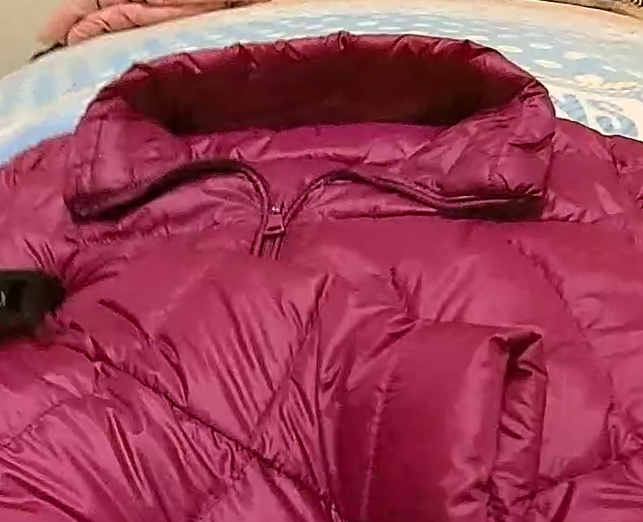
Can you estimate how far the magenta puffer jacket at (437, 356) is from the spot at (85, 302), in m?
About 0.118 m.
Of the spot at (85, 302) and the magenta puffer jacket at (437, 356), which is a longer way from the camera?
The spot at (85, 302).
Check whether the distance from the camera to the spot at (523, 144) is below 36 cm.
Yes.
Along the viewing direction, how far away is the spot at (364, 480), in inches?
About 4.1 in.
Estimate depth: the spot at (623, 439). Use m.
About 0.102 m.
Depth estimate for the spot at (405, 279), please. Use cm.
About 15.7 cm.
